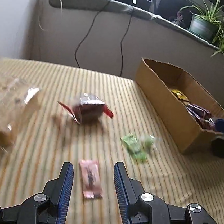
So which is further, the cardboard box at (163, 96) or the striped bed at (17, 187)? cardboard box
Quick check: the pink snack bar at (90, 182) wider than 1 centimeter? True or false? True
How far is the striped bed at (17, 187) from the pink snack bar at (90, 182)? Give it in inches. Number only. 3.3
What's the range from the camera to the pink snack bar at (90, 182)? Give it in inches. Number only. 7.0
